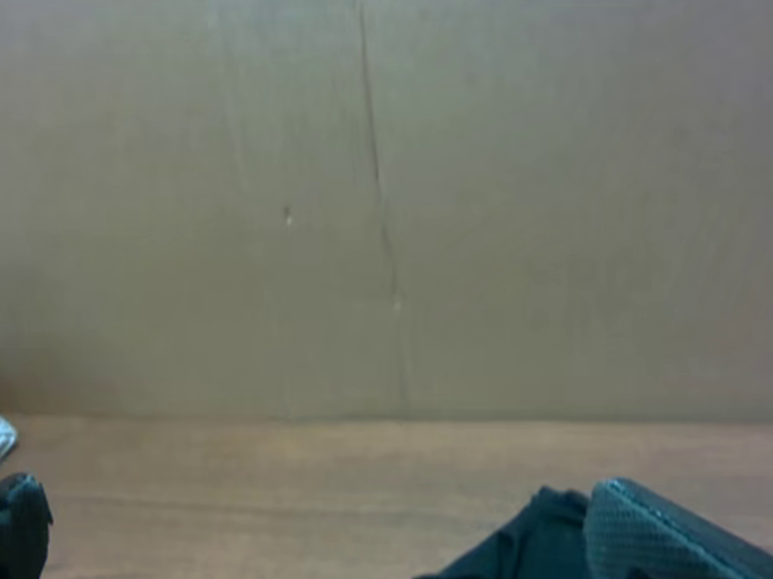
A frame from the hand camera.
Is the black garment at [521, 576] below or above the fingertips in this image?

below

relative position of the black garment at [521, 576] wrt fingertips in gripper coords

145mm to the right, 281mm down, 218mm forward

